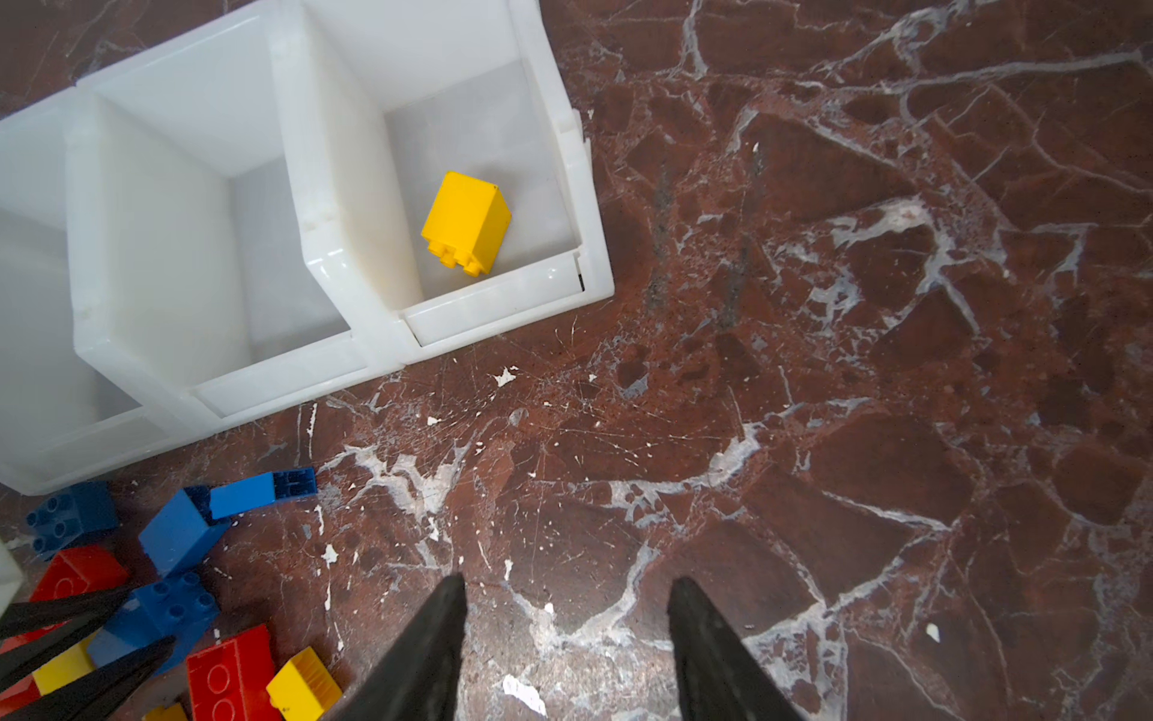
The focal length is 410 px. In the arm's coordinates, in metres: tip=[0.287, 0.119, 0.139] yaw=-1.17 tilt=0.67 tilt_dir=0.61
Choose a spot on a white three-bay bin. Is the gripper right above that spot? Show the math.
White three-bay bin: at (499, 305)
Spot straight below the gripper: (598, 506)
Gap right in the image ≈ -0.046 m
Gap up in the image ≈ 0.098 m
Image right, in the arm's axes = (cos(yaw), sin(yaw)) = (cos(-1.17), sin(-1.17)) = (0.390, -0.921)
Image up, in the arm's axes = (-sin(yaw), cos(yaw)) = (0.921, 0.390)
Move = gap right × image right + gap up × image up = -0.046 × (0.390, -0.921) + 0.098 × (0.921, 0.390) = (0.072, 0.081) m
Target = tip + move = (0.287, 0.119) + (0.072, 0.081) = (0.359, 0.200) m
Length of the move = √(0.072² + 0.081²) = 0.108 m
Lined up (within 0.02 m)? 0.108 ≥ 0.02, so no
